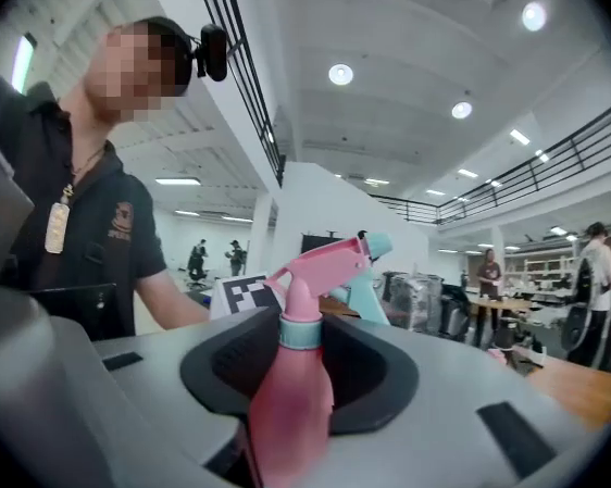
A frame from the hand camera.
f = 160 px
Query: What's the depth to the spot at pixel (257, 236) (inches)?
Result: 101.0 inches
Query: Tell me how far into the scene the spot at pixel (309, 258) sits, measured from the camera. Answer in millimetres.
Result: 109 millimetres
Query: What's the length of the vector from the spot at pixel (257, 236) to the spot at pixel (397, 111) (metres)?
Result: 3.734 metres
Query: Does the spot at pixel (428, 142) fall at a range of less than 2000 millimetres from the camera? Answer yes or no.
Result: No
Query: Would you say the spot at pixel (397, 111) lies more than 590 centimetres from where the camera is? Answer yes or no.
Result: No
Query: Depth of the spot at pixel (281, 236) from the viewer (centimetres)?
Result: 301.2 centimetres
